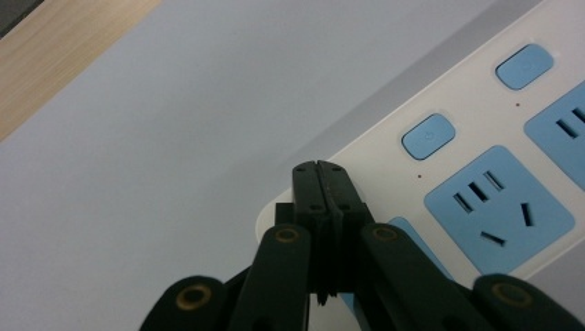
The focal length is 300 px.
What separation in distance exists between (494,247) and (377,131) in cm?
5.5

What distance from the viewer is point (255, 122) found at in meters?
0.155

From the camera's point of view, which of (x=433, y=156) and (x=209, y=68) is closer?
(x=433, y=156)

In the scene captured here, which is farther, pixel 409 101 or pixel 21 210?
pixel 21 210

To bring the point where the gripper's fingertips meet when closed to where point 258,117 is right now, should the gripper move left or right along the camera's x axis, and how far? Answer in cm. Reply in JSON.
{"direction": "left", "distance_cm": 2.7}

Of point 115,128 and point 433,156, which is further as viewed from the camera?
point 115,128

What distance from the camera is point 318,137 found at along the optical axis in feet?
0.484

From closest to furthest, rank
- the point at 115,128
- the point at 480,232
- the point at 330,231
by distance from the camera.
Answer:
the point at 330,231 → the point at 480,232 → the point at 115,128

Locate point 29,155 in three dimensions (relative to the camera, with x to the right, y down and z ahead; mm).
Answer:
(-157, -6, 178)

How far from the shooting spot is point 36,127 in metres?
0.181

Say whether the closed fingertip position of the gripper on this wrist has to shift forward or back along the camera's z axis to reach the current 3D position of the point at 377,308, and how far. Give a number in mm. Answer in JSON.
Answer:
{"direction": "back", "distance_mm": 47}

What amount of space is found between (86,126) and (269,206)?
0.470 ft

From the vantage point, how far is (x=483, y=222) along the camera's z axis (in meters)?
0.100

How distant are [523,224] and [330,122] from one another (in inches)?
3.40

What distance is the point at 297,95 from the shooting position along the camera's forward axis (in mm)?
154

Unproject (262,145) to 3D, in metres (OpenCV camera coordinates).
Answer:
(-0.015, -0.010, 0.152)

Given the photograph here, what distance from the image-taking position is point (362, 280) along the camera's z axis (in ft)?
0.242

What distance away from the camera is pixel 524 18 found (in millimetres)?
110

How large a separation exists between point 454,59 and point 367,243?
0.118m

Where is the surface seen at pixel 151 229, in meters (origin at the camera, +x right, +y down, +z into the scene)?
(-0.073, 0.033, 0.154)

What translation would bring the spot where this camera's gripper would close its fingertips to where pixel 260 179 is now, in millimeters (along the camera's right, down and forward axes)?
(-26, 0, 35)

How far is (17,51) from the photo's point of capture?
20.3 centimetres

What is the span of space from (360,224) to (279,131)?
0.085 metres

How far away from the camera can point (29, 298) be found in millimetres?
159

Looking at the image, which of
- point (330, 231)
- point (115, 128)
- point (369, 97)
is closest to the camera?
point (330, 231)

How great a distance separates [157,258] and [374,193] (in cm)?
11.2

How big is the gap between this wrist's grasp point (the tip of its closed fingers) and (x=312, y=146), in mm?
37
